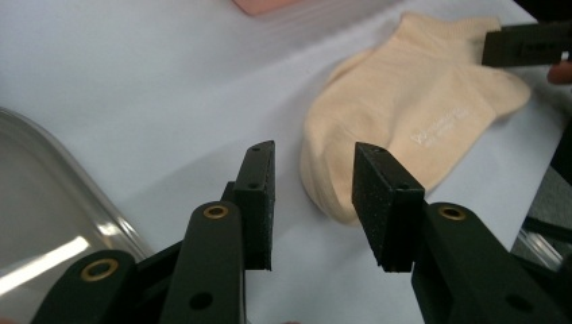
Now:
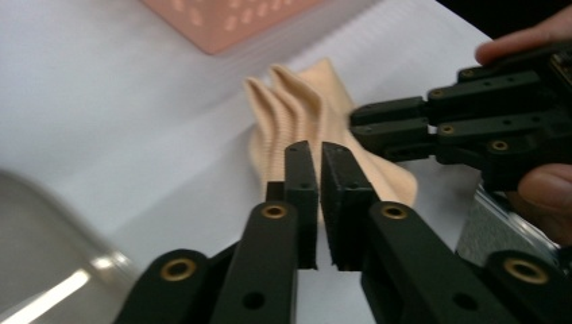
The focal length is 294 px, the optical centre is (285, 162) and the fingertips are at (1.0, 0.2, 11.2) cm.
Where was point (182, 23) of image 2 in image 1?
out of view
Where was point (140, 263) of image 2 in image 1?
[150, 236]
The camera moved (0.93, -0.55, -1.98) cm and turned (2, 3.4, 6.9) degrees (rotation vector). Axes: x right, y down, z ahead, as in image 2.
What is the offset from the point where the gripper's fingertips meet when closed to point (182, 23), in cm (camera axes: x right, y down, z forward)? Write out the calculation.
In image 1: out of view, so can't triangulate
Estimated depth ≈ 18.6 cm
Right of the camera = (x - centre x) * depth / focal length = (182 - 285) * 18.6 / 294 = -6.5 cm
Down from the camera = (y - centre y) * depth / focal length = (23 - 162) * 18.6 / 294 = -8.8 cm
Offset = (right, down, depth) - fingertips = (-6.5, -8.8, 18.6) - (1.0, 0.2, 11.2) = (-7.5, -9.0, 7.4) cm
Is that point where the fingertips would close? no
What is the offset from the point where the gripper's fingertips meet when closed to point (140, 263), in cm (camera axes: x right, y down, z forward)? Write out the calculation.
In image 1: (150, 236)
Lens distortion: small
With the camera's turn undone = (150, 236) rotated by (-2, -3.4, -6.9) degrees = (138, 267)
Disparity in y = 267 - 263 = 4 px, too small to triangulate
Estimated depth ≈ 11.7 cm
Right of the camera = (x - centre x) * depth / focal length = (140 - 285) * 11.7 / 294 = -5.8 cm
Down from the camera = (y - centre y) * depth / focal length = (263 - 162) * 11.7 / 294 = 4.0 cm
Offset = (right, down, depth) - fingertips = (-5.8, 4.0, 11.7) - (1.0, 0.2, 11.2) = (-6.8, 3.8, 0.5) cm
Is that point where the fingertips would close? no
